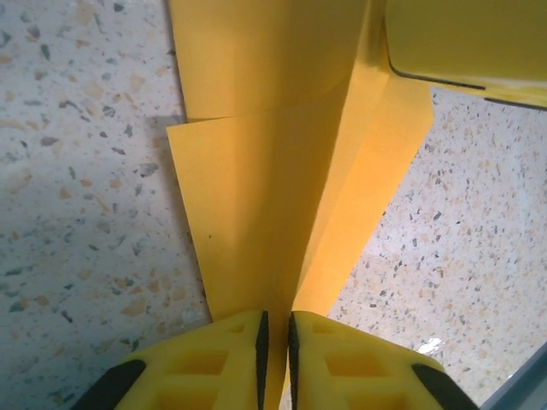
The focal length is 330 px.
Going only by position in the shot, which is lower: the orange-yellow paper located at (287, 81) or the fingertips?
The fingertips are lower in the shot.
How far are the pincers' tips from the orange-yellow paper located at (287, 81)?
About 68 mm straight-line.
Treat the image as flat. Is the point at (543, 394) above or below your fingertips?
In the image, the point at (543, 394) is below the fingertips.
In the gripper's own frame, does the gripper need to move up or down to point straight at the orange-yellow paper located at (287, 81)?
Go up.
